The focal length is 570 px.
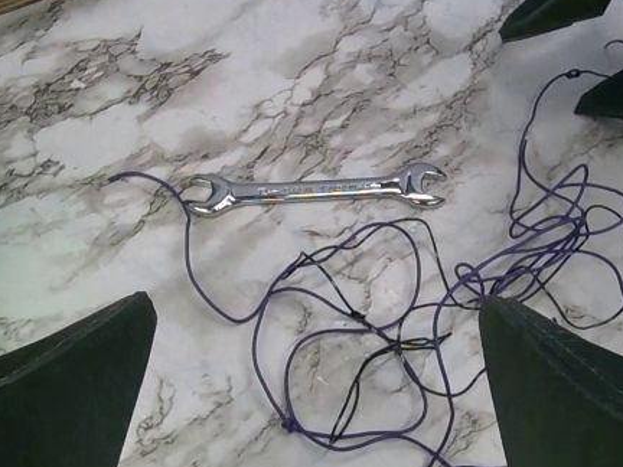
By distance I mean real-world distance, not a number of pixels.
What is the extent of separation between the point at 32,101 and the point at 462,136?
0.258 meters

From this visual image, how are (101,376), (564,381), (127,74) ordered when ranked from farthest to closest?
(127,74) → (101,376) → (564,381)

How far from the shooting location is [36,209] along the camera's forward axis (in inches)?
12.06

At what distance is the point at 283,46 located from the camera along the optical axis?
0.371 m

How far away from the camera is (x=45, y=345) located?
0.110 metres

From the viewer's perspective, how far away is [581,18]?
11.11 inches

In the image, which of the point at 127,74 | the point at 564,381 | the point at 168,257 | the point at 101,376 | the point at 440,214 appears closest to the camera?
the point at 564,381

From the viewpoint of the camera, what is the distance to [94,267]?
0.968 feet

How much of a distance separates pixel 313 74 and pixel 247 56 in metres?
0.044

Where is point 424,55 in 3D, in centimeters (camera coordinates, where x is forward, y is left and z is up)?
(38.1, -7.7, 12.1)

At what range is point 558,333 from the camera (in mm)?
111

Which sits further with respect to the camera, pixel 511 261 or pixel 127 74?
pixel 127 74

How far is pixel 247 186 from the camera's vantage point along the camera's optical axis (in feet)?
1.052

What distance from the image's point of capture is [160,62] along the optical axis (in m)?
0.356

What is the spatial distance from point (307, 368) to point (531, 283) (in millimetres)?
136

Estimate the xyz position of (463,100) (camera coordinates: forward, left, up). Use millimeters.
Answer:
(367, -100, 87)

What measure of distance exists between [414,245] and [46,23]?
266mm

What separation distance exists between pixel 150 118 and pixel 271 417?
0.607ft

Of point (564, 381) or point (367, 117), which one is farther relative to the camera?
point (367, 117)

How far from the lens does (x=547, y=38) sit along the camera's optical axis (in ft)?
1.312

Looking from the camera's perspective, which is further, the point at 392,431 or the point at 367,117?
the point at 367,117

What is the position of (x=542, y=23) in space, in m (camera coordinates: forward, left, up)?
(0.302, -0.127, 0.115)

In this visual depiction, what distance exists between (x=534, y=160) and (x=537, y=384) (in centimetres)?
27.7
